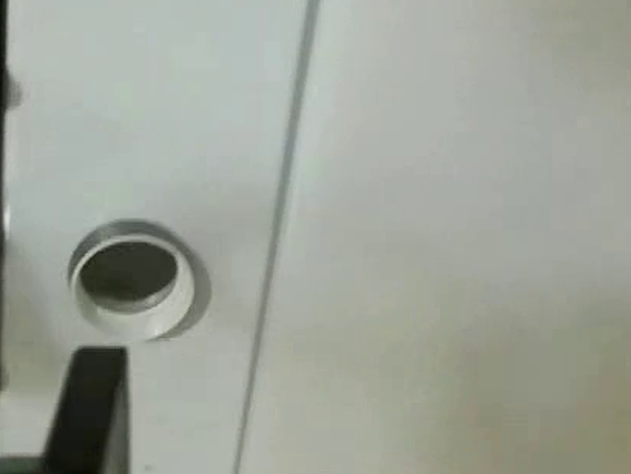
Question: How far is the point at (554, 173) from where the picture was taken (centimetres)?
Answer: 42.3 cm

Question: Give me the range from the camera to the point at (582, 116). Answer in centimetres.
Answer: 41.5 cm

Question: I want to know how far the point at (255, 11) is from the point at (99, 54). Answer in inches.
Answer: 2.1 in

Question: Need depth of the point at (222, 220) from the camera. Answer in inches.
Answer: 16.0 in

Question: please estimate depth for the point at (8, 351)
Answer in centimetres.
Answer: 41.2 cm

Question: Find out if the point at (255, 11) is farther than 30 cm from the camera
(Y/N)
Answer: Y

